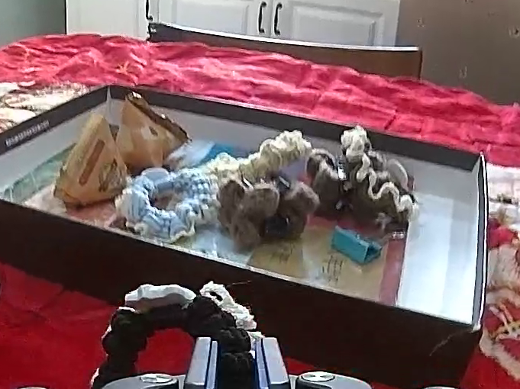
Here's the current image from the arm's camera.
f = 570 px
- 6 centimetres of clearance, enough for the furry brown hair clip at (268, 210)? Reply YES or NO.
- YES
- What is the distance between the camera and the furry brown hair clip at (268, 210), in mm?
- 315 millimetres
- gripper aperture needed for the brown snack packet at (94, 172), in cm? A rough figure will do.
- 4 centimetres
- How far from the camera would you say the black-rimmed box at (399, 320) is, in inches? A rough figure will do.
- 9 inches
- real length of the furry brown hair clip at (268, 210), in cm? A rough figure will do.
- 5 centimetres
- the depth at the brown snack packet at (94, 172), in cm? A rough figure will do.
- 35 centimetres
